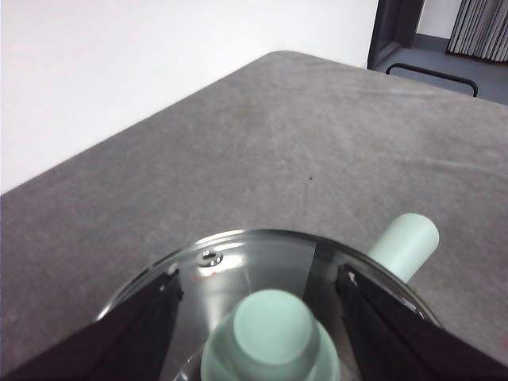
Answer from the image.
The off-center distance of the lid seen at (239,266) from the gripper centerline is 12mm left.
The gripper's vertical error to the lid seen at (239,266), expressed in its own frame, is 36mm down.
